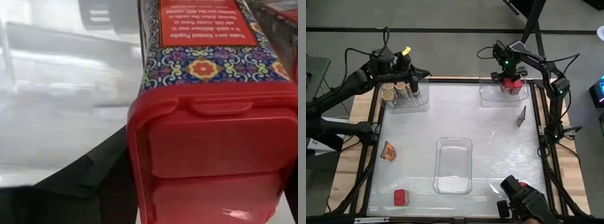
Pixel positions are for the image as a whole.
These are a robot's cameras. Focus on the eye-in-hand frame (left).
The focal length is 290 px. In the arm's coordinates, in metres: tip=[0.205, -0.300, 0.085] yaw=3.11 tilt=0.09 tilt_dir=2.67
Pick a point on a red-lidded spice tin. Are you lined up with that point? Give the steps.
Red-lidded spice tin: at (206, 106)
Going straight down, the gripper lands at: (211, 129)
Error right in the image ≈ -0.008 m
Error up in the image ≈ 0.029 m
Image right, in the arm's axes = (cos(yaw), sin(yaw)) = (cos(3.11), sin(3.11)) = (-1.000, 0.032)
Image up, in the arm's axes = (-sin(yaw), cos(yaw)) = (-0.032, -1.000)
Move = error right × image right + error up × image up = -0.008 × (-1.000, 0.032) + 0.029 × (-0.032, -1.000) = (0.007, -0.029) m
Goal = tip + move = (0.205, -0.300) + (0.007, -0.029) = (0.212, -0.329) m
Distance to move = √(0.007² + (-0.029)²) = 0.030 m
Lined up (within 0.02 m)? 0.030 ≥ 0.02, so no
